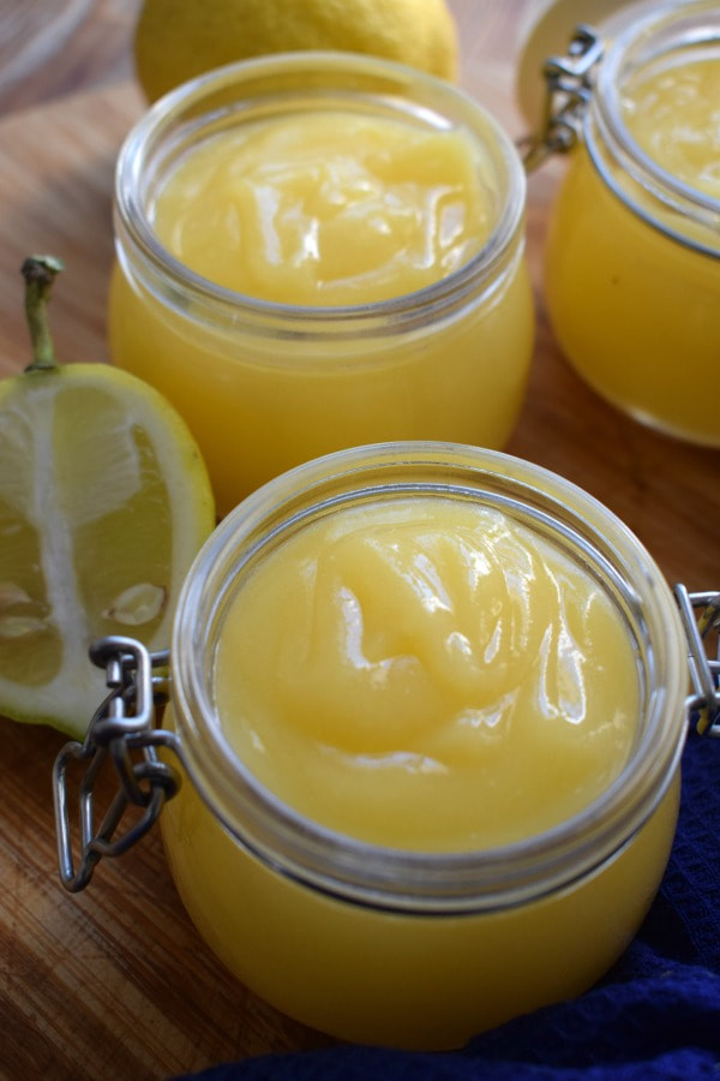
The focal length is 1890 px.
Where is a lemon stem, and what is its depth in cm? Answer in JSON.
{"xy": [39, 308], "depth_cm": 35.3}
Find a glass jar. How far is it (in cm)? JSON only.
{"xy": [401, 900], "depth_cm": 26.7}
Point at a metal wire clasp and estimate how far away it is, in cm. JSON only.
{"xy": [118, 744], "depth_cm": 27.6}
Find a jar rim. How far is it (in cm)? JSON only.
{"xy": [431, 867], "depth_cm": 26.2}
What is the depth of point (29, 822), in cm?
34.1
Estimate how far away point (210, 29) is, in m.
0.42
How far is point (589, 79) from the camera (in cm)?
39.6
